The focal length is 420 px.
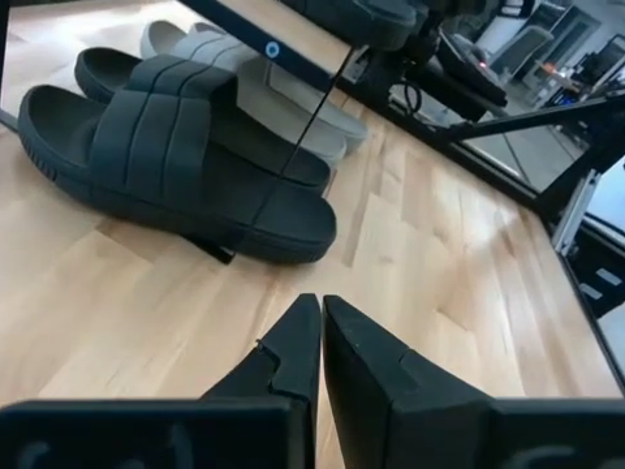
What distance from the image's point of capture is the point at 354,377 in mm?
75

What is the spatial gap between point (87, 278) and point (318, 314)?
0.539ft

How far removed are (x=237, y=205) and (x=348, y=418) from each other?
0.716 feet

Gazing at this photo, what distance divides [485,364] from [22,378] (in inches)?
11.21

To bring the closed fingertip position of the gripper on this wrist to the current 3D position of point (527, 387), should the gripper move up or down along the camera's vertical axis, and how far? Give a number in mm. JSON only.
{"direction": "down", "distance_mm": 92}

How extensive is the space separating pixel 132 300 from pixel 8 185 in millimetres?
97

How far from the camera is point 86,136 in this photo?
0.259m

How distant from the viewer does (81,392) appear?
17.2 cm

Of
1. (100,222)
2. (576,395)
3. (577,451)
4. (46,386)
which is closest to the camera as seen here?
(577,451)

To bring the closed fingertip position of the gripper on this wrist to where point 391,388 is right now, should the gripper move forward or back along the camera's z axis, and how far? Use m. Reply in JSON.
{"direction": "back", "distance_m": 0.049}

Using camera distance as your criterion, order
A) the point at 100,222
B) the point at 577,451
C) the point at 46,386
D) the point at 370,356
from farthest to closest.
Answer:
the point at 100,222 → the point at 46,386 → the point at 370,356 → the point at 577,451

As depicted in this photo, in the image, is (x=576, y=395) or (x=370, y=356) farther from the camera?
(x=576, y=395)

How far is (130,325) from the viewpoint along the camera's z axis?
7.98 inches

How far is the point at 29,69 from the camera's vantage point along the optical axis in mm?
289

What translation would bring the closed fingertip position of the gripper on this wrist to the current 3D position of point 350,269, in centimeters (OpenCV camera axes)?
(2.5, 0.5, 19.8)

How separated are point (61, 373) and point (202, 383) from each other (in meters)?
0.063

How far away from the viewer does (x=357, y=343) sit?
7.7 centimetres

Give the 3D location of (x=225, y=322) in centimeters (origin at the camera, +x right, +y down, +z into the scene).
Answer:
(-4.8, 4.9, 23.0)

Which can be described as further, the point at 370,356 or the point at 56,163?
the point at 56,163

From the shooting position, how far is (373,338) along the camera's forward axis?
0.260 ft

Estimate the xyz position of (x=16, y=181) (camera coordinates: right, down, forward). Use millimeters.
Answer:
(-167, -30, 224)

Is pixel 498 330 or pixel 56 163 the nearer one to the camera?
pixel 56 163

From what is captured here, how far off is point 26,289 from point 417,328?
0.789 ft

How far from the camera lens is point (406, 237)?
37.1cm

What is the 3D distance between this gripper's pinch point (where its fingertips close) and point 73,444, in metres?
0.079

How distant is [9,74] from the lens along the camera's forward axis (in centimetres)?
27.6

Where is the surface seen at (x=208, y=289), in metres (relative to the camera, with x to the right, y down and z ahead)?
(-0.060, 0.032, 0.238)
